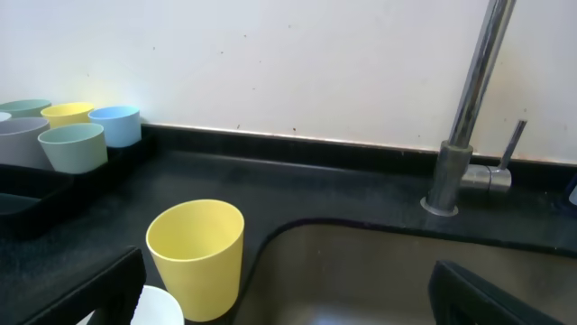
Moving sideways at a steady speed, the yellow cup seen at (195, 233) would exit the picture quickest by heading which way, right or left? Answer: left
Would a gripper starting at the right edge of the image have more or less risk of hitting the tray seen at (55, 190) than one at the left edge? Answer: less
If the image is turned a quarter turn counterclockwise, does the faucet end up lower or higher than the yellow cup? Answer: higher
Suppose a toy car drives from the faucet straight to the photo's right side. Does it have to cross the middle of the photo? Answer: no
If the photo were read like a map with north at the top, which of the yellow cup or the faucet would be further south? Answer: the yellow cup
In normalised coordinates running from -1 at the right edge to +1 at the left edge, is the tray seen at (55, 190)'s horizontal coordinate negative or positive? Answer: positive
